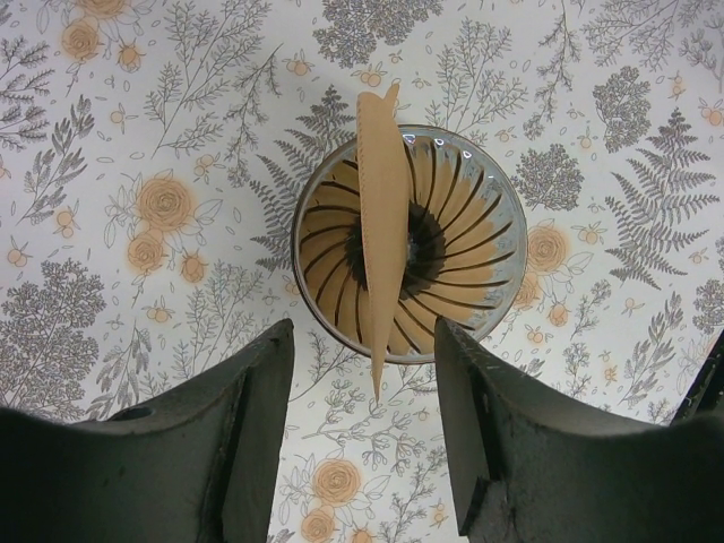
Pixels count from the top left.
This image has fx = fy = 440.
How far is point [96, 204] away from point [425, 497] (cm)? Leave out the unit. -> 35.9
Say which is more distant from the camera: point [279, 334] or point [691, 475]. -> point [279, 334]
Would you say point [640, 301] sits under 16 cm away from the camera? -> no
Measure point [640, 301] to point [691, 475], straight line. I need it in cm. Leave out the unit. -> 40.5
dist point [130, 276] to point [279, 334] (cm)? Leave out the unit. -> 27.5
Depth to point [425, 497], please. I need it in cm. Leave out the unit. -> 37.1
